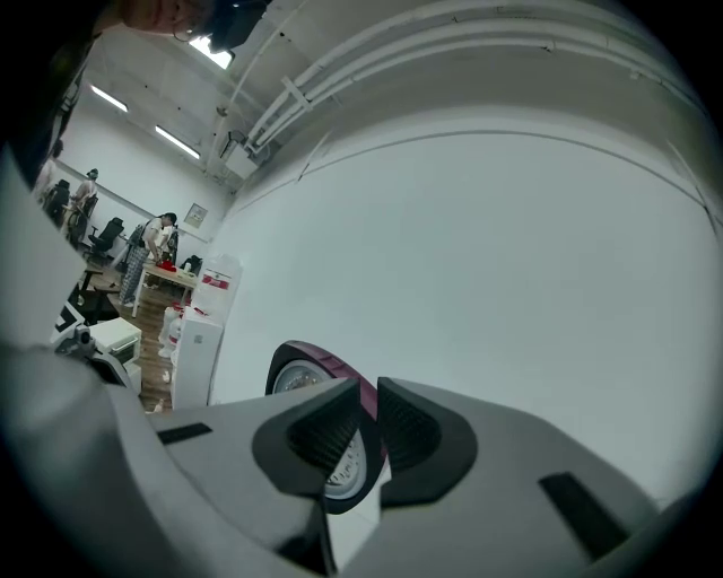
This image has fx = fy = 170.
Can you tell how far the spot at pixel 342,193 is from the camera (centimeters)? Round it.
Around 77 centimeters.

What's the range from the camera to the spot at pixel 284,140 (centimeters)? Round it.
Looks like 212 centimeters.

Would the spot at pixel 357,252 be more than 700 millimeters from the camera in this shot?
No

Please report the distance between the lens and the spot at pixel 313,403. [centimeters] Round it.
7 centimeters or so.

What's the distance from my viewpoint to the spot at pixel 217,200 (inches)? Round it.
The depth is 134 inches.

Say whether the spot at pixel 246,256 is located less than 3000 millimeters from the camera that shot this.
Yes

